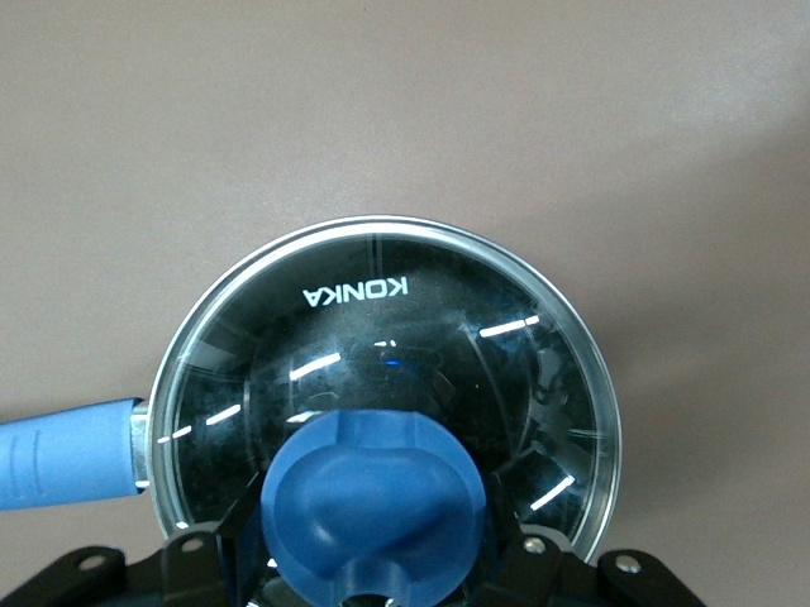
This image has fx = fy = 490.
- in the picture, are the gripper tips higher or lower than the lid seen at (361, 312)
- lower
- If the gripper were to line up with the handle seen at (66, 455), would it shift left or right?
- left
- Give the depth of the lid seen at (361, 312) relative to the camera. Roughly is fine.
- around 7 in
